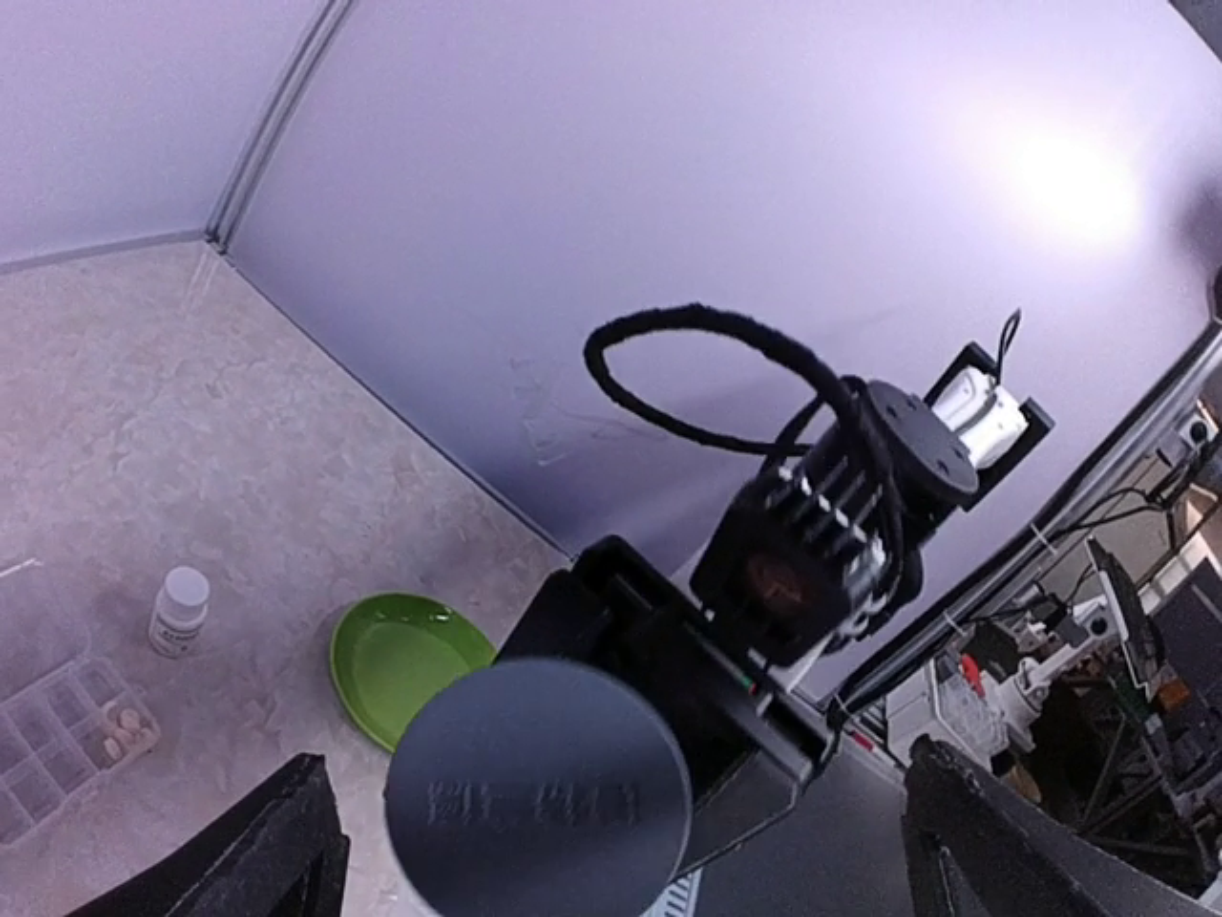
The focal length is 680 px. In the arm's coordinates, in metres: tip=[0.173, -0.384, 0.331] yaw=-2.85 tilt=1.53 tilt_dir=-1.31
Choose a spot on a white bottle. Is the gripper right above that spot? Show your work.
White bottle: at (180, 610)
Going straight down, the gripper lands at: (594, 811)
Gap right in the image ≈ -0.115 m
Gap up in the image ≈ 0.190 m
Image right, in the arm's axes = (cos(yaw), sin(yaw)) = (cos(-2.85), sin(-2.85)) = (-0.958, -0.287)
Image up, in the arm's axes = (-sin(yaw), cos(yaw)) = (0.287, -0.958)
Move = gap right × image right + gap up × image up = -0.115 × (-0.958, -0.287) + 0.190 × (0.287, -0.958) = (0.165, -0.149) m
New position = tip + move = (0.173, -0.384) + (0.165, -0.149) = (0.338, -0.533) m
Length of the move = √(0.165² + (-0.149)²) = 0.222 m
Lined up (within 0.02 m)? 0.222 ≥ 0.02, so no
